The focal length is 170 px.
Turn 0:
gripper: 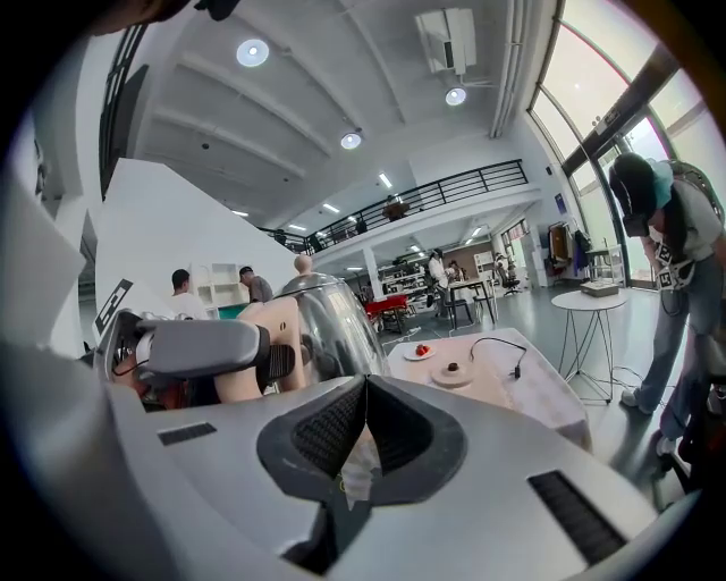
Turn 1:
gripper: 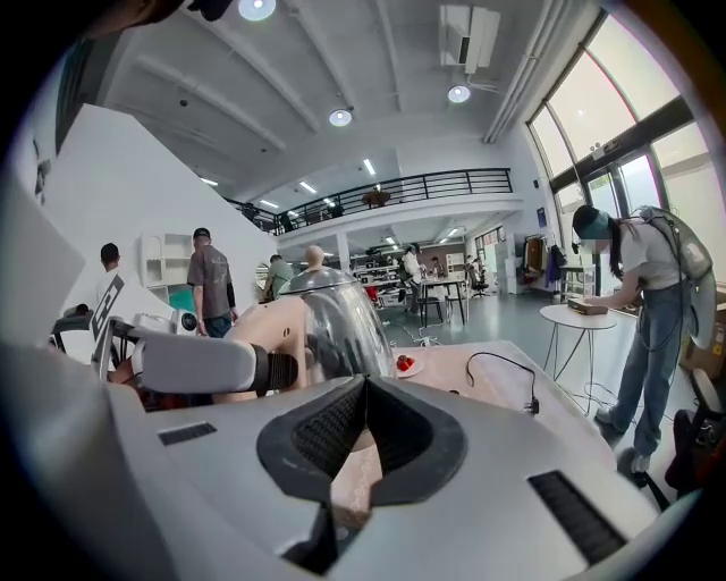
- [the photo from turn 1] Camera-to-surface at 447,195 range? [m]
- 3.92 metres
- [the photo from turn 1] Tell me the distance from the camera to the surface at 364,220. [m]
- 4.46 metres
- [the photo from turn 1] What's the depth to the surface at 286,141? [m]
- 3.62 metres
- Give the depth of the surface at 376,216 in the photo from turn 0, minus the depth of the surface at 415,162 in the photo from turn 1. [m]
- 1.04 metres
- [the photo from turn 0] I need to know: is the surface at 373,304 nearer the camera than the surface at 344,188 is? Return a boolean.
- true
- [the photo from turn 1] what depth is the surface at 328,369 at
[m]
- 0.13 metres
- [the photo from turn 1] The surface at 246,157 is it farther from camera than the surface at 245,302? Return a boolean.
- true
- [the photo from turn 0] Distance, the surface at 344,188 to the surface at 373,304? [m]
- 3.97 metres
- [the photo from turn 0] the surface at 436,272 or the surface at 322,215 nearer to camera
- the surface at 436,272
